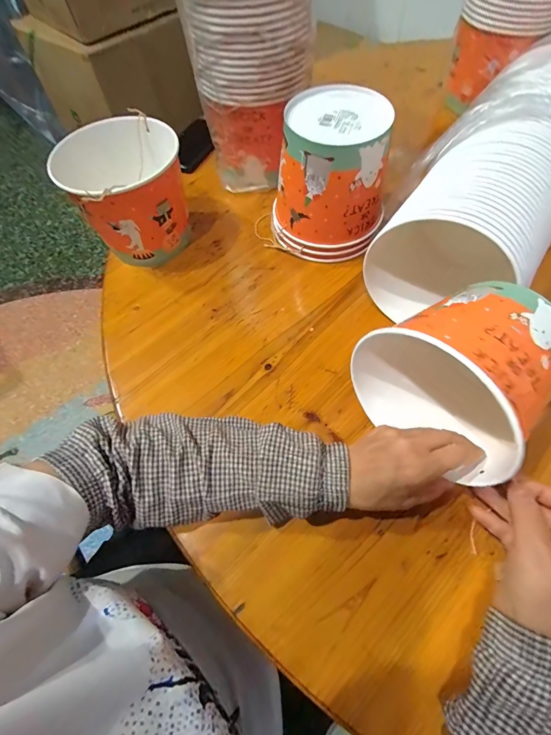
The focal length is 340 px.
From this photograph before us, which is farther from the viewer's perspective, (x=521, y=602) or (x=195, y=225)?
(x=195, y=225)

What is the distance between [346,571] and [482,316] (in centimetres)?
26.1

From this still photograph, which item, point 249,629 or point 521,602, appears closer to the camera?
point 521,602

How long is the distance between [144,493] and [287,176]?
0.408 meters

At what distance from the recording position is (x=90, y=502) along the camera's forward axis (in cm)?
27.8

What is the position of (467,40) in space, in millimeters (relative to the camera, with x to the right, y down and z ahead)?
(339, -578, 609)

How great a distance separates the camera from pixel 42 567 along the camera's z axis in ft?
0.741

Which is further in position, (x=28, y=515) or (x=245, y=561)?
(x=245, y=561)

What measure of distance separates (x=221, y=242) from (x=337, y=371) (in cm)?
27.9

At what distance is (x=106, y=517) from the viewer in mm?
303

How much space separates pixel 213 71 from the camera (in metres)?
0.461

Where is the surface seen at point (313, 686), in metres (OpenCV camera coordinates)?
(0.032, 0.268, 0.288)

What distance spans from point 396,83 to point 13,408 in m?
1.558

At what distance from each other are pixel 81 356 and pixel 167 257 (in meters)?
1.085

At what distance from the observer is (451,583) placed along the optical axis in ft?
1.048

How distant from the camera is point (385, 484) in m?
0.301

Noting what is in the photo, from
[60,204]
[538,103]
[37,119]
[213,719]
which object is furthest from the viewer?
[37,119]

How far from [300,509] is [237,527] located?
8.3 centimetres

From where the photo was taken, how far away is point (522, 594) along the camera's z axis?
0.820ft

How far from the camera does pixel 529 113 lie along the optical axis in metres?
0.387

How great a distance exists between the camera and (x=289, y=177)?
44.4 cm

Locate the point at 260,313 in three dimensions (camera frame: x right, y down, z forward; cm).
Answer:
(-2.1, -7.4, 47.6)

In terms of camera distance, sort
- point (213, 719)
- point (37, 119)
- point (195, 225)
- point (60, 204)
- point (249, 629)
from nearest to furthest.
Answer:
point (213, 719), point (249, 629), point (195, 225), point (60, 204), point (37, 119)
